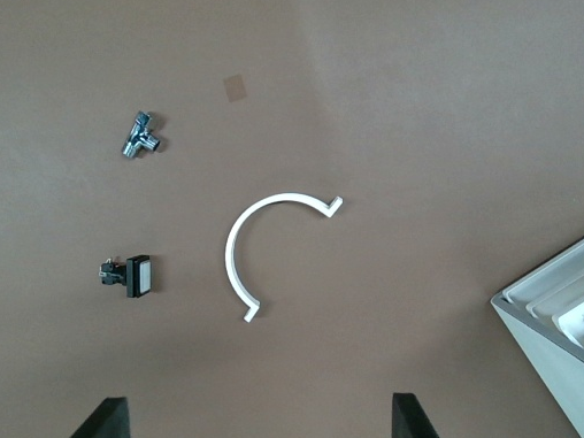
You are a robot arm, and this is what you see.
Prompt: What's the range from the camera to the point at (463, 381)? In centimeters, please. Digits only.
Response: 59.4

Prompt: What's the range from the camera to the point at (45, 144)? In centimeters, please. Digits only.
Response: 56.6

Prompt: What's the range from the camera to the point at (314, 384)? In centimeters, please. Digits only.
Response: 59.6

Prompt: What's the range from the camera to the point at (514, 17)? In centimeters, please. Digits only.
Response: 54.7

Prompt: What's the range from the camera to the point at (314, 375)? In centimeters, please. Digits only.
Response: 59.5

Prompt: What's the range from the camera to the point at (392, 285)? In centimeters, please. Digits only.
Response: 58.2

